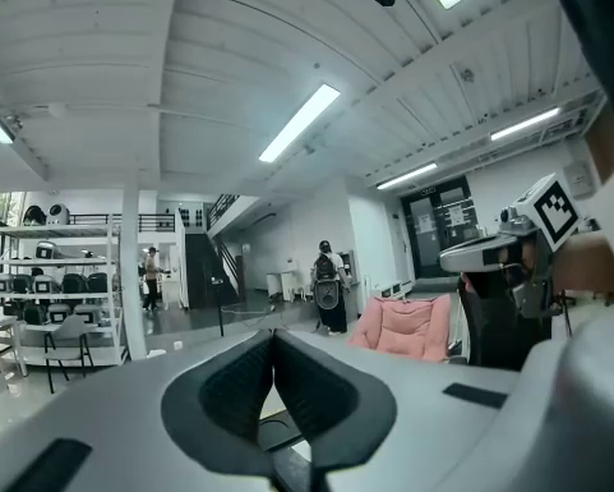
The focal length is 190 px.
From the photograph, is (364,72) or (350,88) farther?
(350,88)

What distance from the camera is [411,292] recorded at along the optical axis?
4.80m

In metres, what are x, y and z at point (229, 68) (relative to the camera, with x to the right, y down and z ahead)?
(-0.613, -1.554, 1.197)

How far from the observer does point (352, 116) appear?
2.04 metres

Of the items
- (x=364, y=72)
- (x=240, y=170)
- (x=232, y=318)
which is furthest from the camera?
(x=232, y=318)

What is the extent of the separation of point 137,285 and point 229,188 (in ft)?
7.40

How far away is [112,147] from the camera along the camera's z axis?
1.54m

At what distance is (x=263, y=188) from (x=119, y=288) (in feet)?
10.09

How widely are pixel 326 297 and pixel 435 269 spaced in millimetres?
3658

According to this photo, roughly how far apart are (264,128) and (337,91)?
1164mm

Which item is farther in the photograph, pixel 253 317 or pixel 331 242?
pixel 331 242

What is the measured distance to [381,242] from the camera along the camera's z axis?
435.8 cm

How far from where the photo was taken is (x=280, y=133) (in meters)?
1.73

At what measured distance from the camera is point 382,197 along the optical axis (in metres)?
4.72

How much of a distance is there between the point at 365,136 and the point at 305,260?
2992mm

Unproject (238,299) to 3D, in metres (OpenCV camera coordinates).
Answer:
(-1.870, 1.520, 5.037)

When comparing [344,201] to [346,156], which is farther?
[344,201]

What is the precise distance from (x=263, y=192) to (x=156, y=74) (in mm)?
2850

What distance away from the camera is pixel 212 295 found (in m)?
4.38

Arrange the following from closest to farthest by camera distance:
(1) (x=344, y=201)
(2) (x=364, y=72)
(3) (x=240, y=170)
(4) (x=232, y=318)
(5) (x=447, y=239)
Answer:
(2) (x=364, y=72) → (3) (x=240, y=170) → (4) (x=232, y=318) → (1) (x=344, y=201) → (5) (x=447, y=239)

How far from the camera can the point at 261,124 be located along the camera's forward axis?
6.705ft

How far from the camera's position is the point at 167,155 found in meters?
2.13

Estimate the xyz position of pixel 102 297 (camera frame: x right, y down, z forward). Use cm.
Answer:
(-236.0, 67.2, 148.8)
